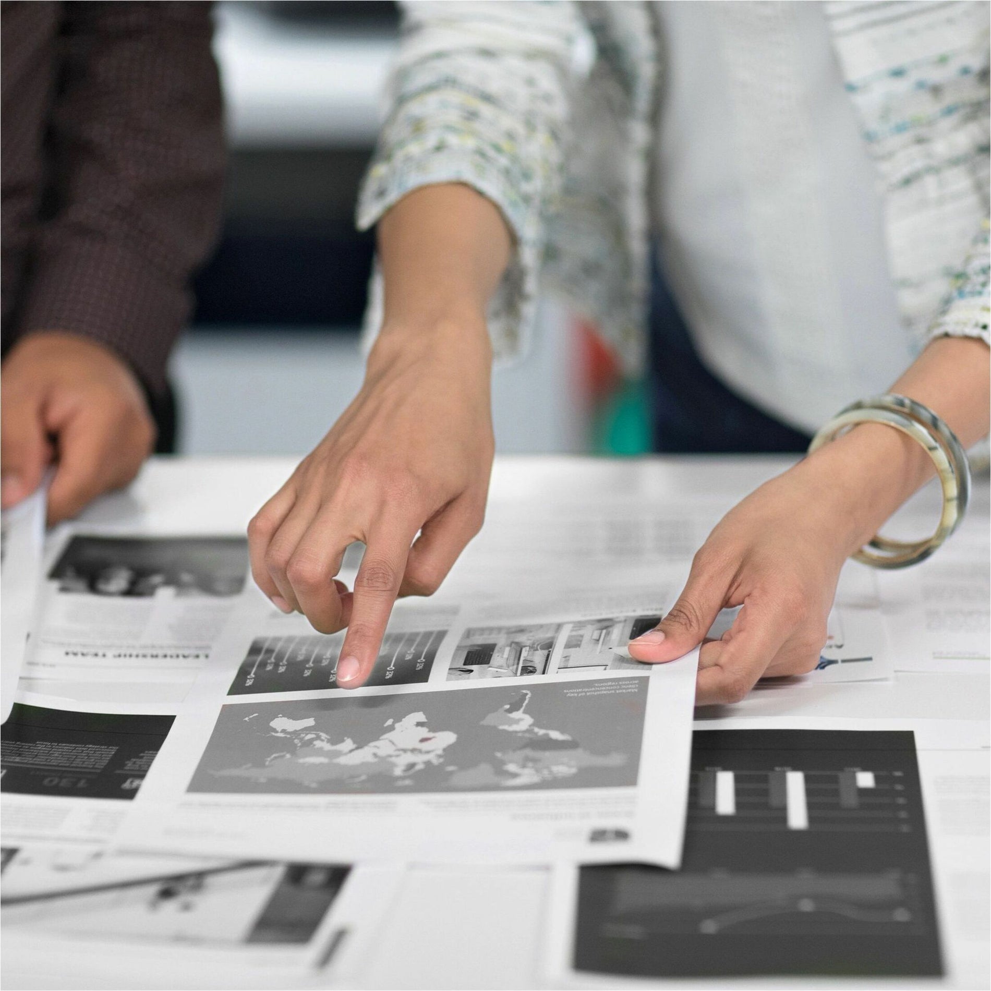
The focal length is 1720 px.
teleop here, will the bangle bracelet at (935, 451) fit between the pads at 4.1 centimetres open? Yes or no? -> No.
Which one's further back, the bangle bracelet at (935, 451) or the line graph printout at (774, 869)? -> bangle bracelet
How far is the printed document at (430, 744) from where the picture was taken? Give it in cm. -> 68
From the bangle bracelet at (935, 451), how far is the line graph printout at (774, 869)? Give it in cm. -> 22
